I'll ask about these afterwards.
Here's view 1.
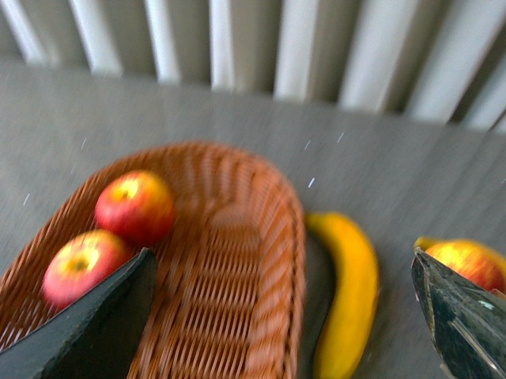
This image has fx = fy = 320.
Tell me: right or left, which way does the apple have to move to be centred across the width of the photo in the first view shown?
right
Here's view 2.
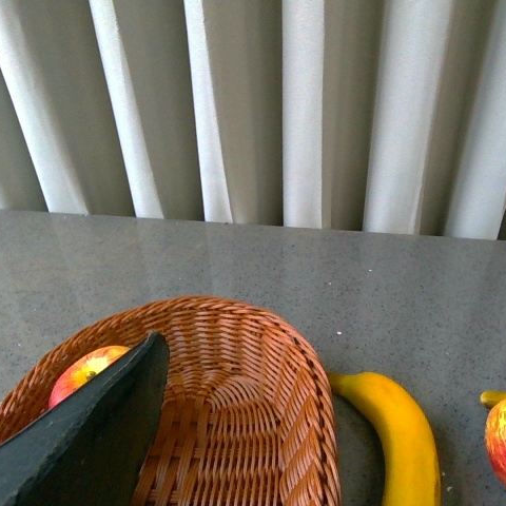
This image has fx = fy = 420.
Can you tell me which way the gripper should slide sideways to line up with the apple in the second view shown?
left
